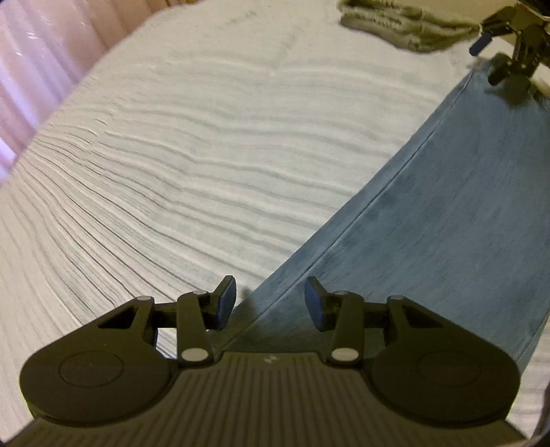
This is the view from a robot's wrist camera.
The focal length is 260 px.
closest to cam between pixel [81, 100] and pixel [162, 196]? Pixel [162, 196]
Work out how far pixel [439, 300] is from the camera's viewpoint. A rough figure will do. 14 centimetres
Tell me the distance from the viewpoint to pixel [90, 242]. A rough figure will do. 23 centimetres
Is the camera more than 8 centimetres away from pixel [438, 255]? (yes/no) Yes
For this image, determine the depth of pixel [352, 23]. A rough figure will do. 35 centimetres
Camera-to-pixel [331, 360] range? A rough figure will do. 6 centimetres
